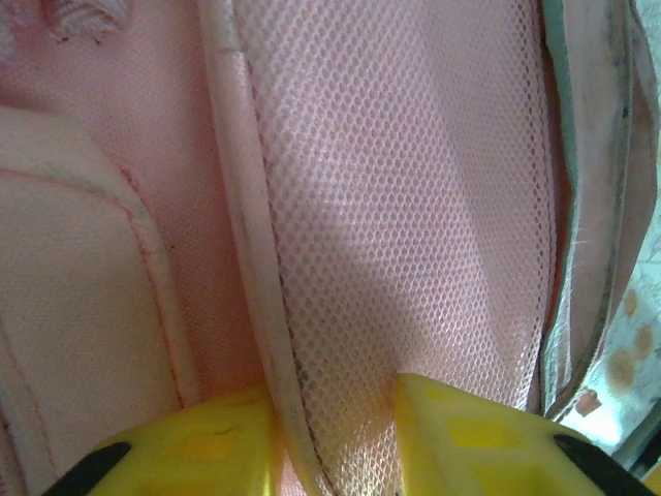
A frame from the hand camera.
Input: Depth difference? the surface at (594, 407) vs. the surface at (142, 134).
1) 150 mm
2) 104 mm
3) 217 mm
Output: 3
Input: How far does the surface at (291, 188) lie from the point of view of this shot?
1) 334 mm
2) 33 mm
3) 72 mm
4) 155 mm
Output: 3
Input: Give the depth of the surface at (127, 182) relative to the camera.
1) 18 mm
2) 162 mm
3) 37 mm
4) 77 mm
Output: 4
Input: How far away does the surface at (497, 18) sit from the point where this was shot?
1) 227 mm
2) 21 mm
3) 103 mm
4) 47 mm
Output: 3
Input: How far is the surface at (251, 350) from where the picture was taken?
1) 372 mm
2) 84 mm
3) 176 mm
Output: 2
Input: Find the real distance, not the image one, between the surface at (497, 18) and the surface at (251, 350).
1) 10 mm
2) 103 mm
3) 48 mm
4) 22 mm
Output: 2
